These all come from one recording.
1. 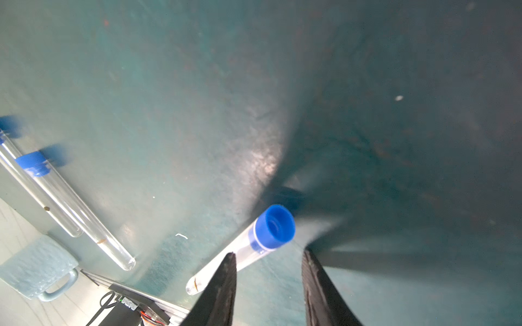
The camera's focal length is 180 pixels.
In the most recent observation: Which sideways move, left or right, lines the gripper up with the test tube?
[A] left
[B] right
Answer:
A
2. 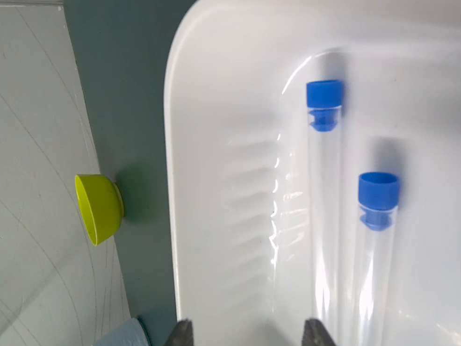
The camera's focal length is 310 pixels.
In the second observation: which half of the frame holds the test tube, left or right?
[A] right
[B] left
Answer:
A
